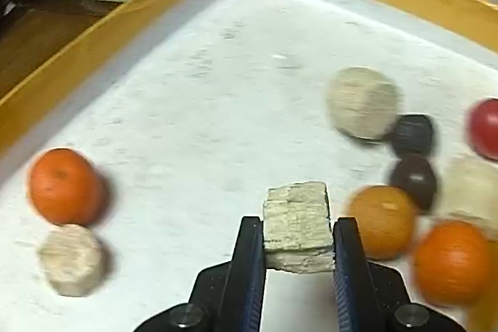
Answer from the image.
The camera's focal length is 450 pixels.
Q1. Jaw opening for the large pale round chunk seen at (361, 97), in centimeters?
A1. Approximately 3.5 cm.

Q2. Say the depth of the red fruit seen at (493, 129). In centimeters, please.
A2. Approximately 20.5 cm.

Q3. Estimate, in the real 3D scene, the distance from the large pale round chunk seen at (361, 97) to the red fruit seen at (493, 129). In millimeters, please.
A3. Approximately 69 mm.

